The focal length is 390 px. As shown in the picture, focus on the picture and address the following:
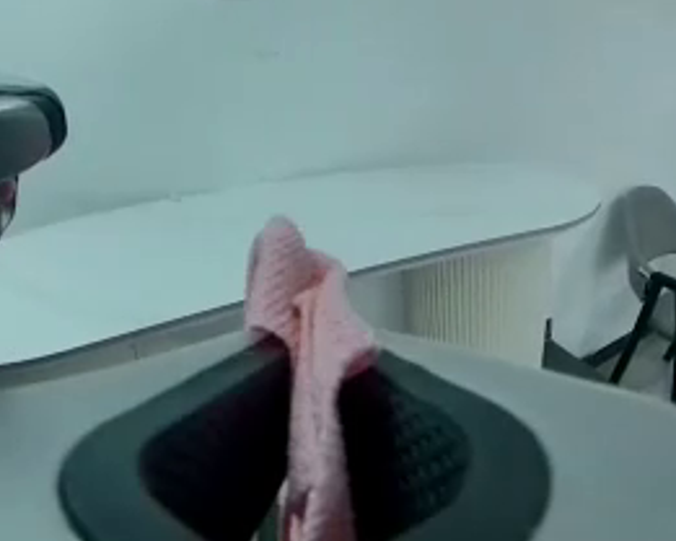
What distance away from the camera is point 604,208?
4.357ft

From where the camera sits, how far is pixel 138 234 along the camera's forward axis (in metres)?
0.692

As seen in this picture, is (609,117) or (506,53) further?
(609,117)

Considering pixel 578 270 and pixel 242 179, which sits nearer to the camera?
pixel 242 179

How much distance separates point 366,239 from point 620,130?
1.264m

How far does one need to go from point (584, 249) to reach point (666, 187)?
555 mm

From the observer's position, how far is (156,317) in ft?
1.410

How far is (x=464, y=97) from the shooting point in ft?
3.287

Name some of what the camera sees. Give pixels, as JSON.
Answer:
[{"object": "cloth", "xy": [306, 394]}]

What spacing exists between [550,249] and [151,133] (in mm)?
892

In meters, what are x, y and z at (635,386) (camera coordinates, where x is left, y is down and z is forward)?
(-1.270, 0.581, 1.560)

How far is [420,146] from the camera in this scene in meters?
1.026

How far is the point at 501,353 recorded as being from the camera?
0.732 metres

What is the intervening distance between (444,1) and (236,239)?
85.1 centimetres

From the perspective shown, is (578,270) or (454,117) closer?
(454,117)

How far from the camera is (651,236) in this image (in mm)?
1262

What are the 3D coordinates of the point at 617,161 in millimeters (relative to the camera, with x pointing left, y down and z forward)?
(-1052, -335, 1267)

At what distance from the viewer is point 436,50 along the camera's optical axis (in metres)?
0.926
